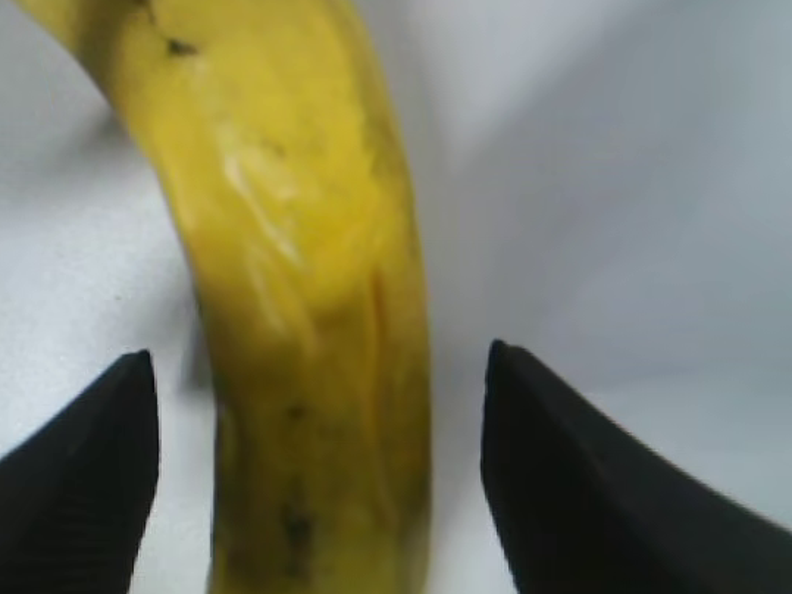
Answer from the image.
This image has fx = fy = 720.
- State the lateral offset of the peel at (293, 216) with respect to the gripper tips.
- Something like 0.3 cm to the left.
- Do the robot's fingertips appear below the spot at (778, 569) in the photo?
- No.
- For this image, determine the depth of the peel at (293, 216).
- That's 9.0 cm.
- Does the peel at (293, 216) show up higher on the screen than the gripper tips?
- Yes.
